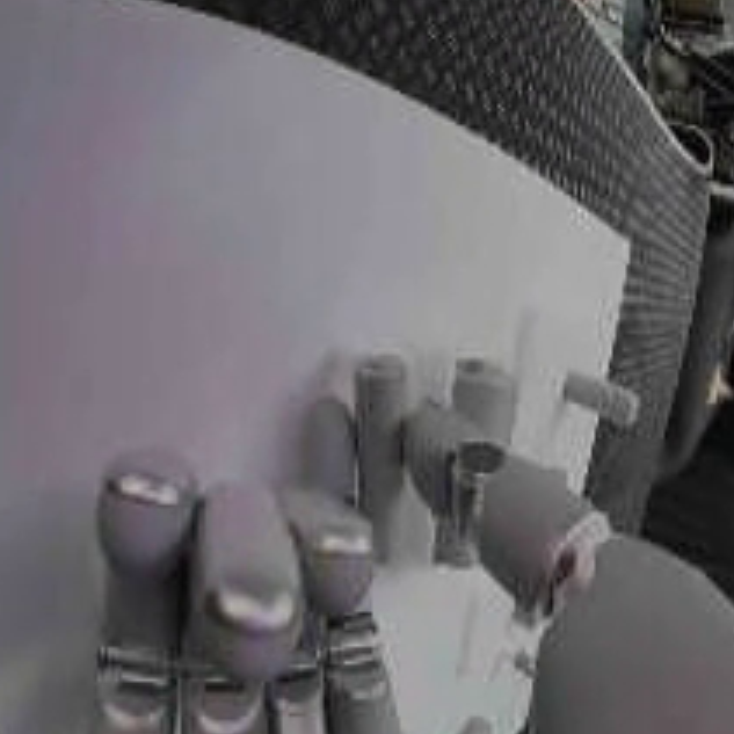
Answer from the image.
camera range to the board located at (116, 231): 10 cm
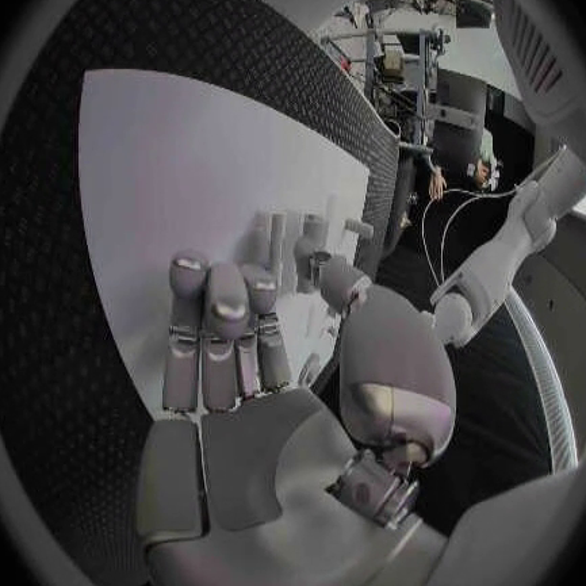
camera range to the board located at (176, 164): 8 cm
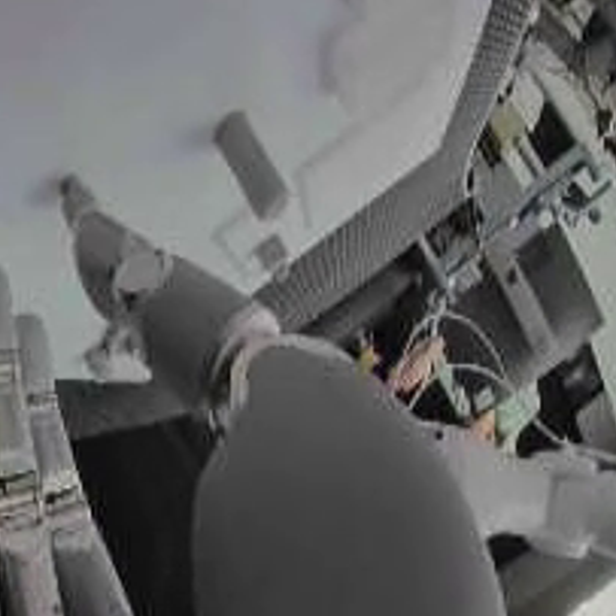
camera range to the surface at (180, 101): 16 cm
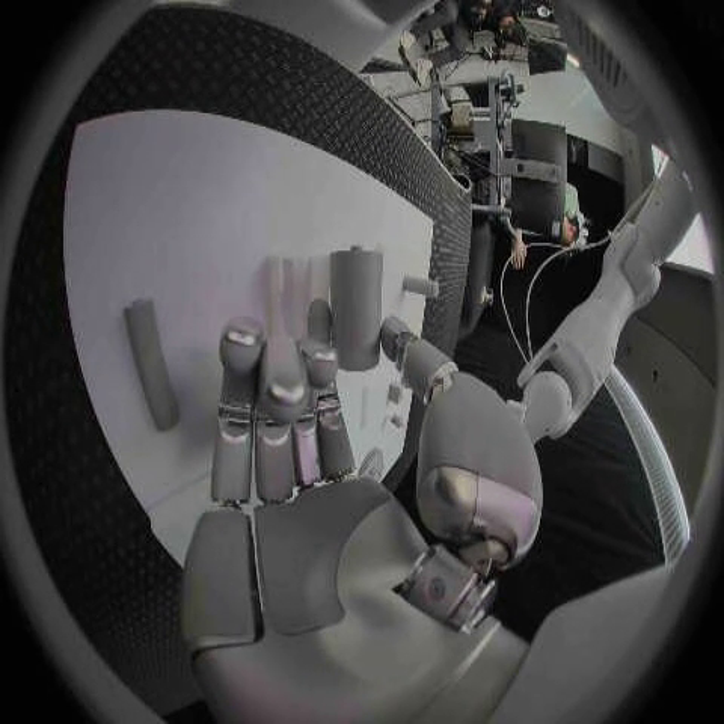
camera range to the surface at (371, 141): 15 cm
